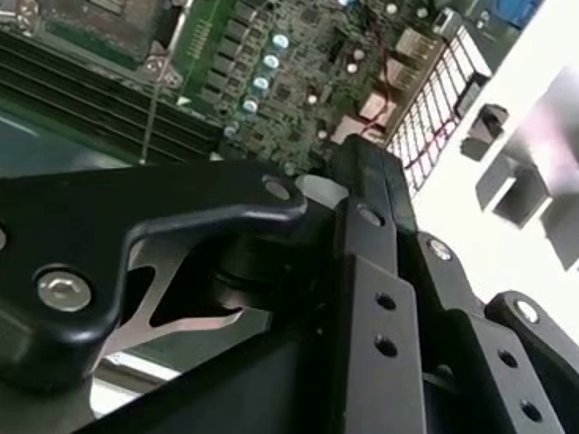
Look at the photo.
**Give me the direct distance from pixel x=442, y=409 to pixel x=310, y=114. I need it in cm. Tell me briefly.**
The distance is about 28.4 cm.

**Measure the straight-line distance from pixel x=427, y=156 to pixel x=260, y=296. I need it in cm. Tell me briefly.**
~14.0 cm

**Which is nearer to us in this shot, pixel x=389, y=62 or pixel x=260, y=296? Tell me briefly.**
Pixel x=260, y=296 is the nearer one.

